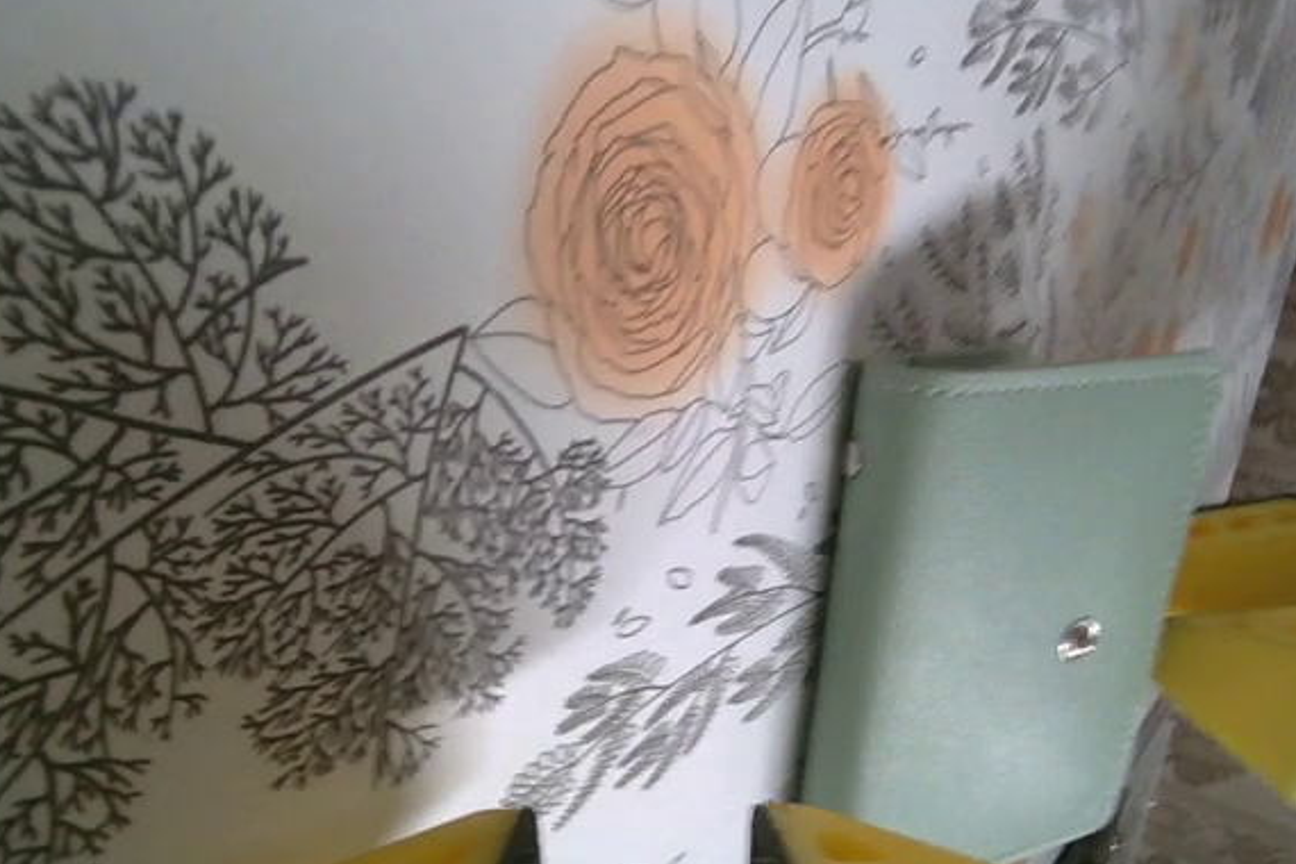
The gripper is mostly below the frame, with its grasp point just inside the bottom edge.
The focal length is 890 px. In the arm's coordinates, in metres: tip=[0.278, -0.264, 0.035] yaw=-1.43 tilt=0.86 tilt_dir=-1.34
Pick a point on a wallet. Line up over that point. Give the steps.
Wallet: at (1019, 496)
Where the gripper would land: (507, 761)
Offset right in the image ≈ 0.090 m
Offset up in the image ≈ 0.015 m
Image right, in the arm's axes = (cos(yaw), sin(yaw)) = (cos(-1.43), sin(-1.43)) = (0.140, -0.990)
Image up, in the arm's axes = (-sin(yaw), cos(yaw)) = (0.990, 0.140)
Move = offset right × image right + offset up × image up = 0.090 × (0.140, -0.990) + 0.015 × (0.990, 0.140) = (0.027, -0.087) m
Goal = tip + move = (0.278, -0.264) + (0.027, -0.087) = (0.305, -0.351) m
Length of the move = √(0.027² + (-0.087)²) = 0.091 m
Lined up already (within 0.02 m)? 0.091 ≥ 0.02, so no
